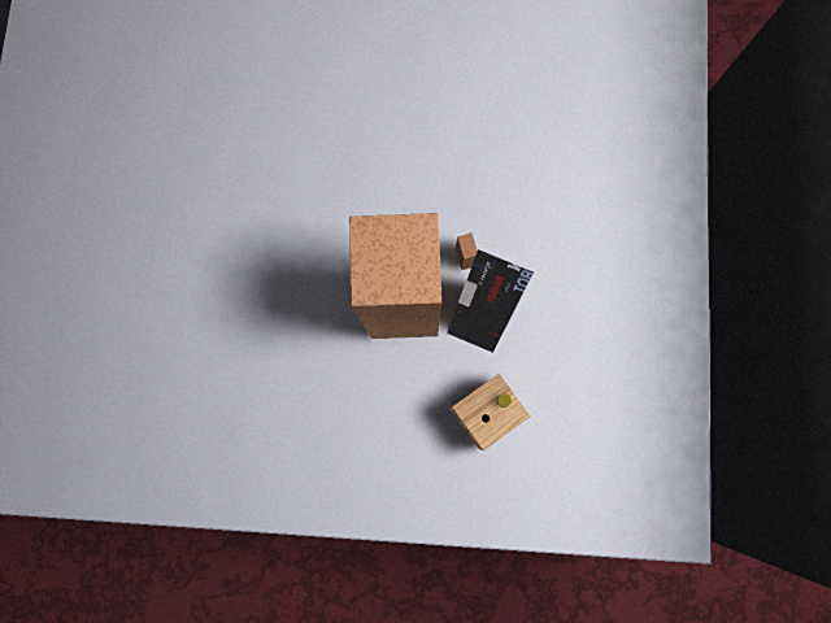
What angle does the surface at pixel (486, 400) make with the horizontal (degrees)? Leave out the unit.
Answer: 0
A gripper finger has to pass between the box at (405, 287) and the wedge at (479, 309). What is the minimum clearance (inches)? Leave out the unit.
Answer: 0.5
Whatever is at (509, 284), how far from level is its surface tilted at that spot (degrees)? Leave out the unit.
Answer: 66
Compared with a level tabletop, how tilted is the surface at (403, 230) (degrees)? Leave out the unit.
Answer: 0
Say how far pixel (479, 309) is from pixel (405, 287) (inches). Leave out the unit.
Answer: 7.4
